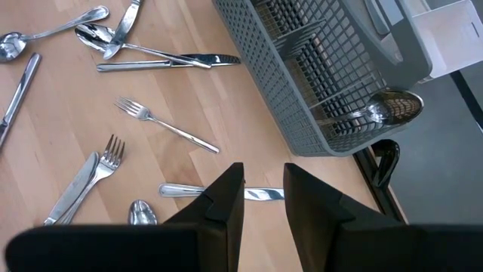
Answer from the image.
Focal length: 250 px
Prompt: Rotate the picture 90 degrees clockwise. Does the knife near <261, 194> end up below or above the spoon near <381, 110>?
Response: Above

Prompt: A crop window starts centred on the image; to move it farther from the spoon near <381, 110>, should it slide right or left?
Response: Left

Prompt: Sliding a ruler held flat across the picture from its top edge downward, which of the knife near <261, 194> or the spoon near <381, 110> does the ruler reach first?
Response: The spoon

